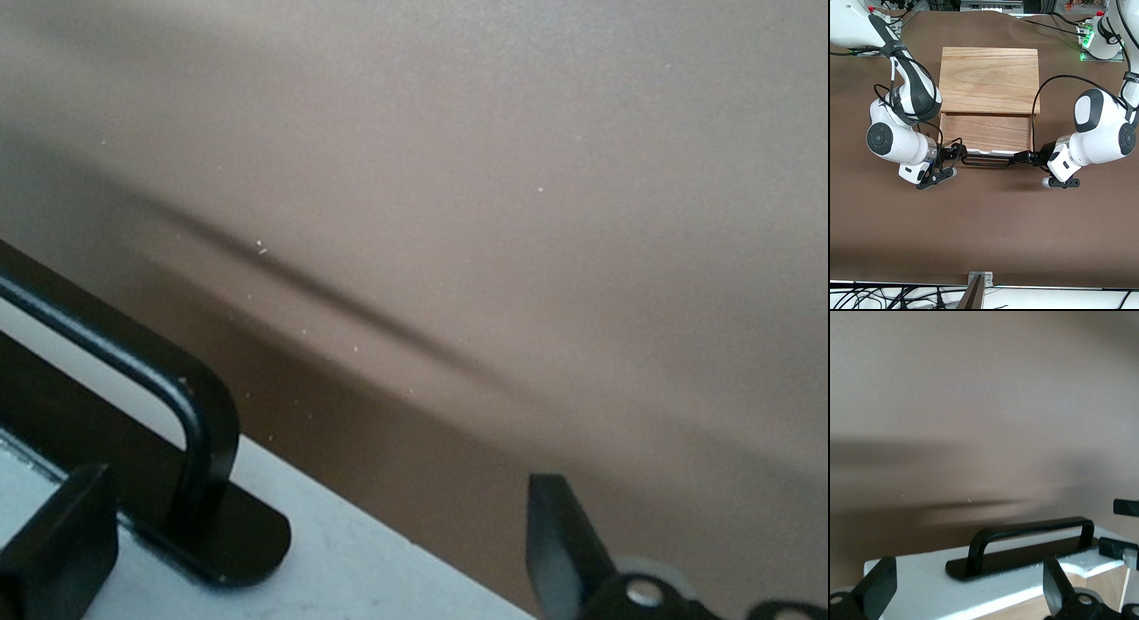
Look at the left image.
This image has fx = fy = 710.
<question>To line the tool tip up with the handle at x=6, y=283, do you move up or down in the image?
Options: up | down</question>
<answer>up</answer>
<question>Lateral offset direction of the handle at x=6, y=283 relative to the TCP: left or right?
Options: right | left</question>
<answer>left</answer>
